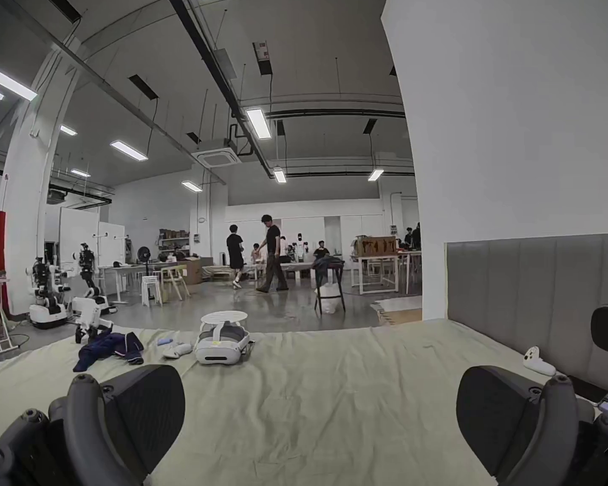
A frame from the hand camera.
Which is the closer of the two, pixel (294, 309) or pixel (476, 125)?
Pixel (476, 125) is closer to the camera.
I'd like to know how much farther pixel (348, 86) is than pixel (473, 140) from where the camera is. I need it in cm.
Roughly 461.3 centimetres.
How far are pixel (294, 309) and pixel (266, 366) from each other, in cm?
I'd say 294.9 centimetres.
how far apart pixel (473, 140) and pixel (159, 217)
I need it in cm.
About 920.3 centimetres apart.
